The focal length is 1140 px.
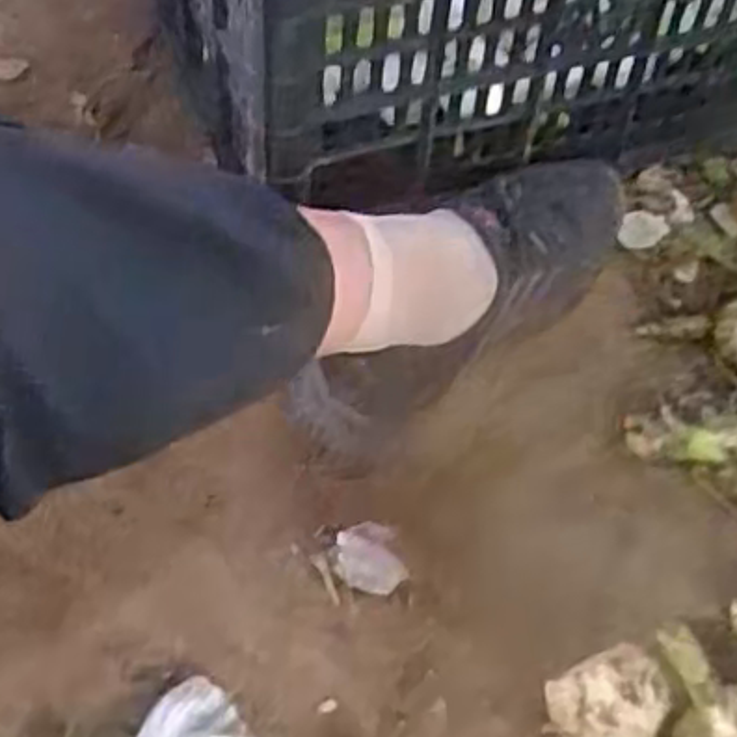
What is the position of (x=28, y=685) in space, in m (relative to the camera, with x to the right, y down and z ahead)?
(-0.173, 0.161, 0.595)

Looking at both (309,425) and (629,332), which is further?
(629,332)

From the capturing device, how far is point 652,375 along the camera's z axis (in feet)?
2.25

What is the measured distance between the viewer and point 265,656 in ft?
1.96

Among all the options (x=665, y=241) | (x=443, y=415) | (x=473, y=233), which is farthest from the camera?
(x=665, y=241)

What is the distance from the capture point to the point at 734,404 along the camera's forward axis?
0.66 metres

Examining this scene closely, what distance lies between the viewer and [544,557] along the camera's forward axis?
0.63 meters

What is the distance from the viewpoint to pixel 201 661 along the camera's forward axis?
59.7cm

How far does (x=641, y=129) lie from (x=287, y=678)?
0.41m

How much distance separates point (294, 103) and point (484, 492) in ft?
0.80

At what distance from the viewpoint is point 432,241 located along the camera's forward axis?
0.58 meters

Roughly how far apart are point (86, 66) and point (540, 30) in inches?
14.22

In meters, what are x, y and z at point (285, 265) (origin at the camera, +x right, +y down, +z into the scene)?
(-0.036, -0.045, 0.489)

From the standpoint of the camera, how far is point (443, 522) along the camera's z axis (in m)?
0.63

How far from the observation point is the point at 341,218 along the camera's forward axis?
564 millimetres

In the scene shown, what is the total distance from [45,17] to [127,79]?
10.0 cm

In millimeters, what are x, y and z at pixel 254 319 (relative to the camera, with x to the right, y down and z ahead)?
(-48, -21, 479)

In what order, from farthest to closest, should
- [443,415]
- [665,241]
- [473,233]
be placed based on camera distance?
[665,241]
[443,415]
[473,233]

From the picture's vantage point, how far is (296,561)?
618mm

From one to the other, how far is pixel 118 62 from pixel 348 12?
0.950 ft

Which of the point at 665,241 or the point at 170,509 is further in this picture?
the point at 665,241

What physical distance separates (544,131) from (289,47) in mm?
193

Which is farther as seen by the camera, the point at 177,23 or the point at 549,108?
the point at 177,23
